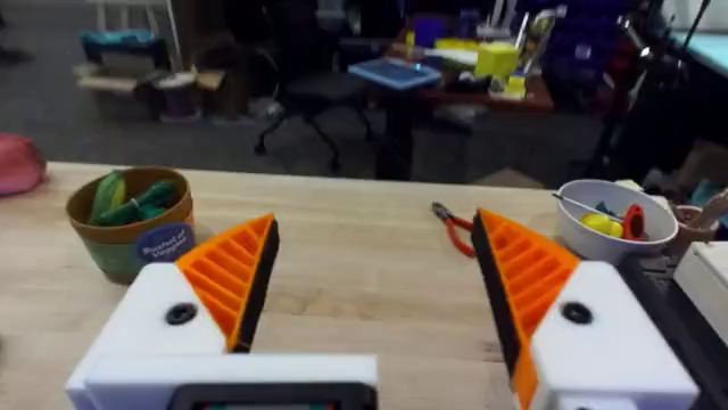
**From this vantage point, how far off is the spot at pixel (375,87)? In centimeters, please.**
That's 151.0 centimeters.

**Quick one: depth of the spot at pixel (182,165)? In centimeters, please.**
265.7 centimeters from the camera.

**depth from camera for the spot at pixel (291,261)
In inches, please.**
I'd say 22.3 inches.

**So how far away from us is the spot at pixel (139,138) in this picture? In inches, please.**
Close to 117.0 inches.

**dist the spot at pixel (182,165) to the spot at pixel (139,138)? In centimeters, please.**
Close to 59.3 centimeters.

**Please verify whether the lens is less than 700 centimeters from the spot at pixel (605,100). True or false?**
true

